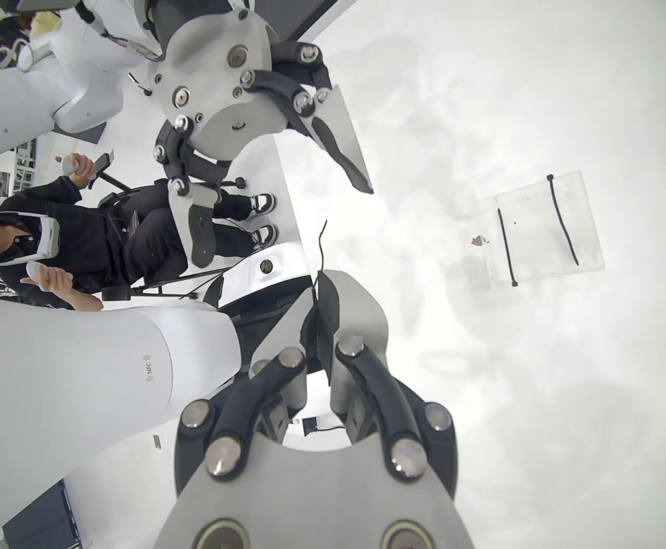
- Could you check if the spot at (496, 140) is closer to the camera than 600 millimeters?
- yes
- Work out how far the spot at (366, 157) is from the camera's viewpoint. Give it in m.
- Around 0.362 meters.
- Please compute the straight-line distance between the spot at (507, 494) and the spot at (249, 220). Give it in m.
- 1.166 meters
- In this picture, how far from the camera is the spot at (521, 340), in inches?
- 10.4 inches.
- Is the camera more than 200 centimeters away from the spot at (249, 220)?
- no
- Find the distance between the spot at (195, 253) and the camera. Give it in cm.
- Approximately 15.9 centimeters.
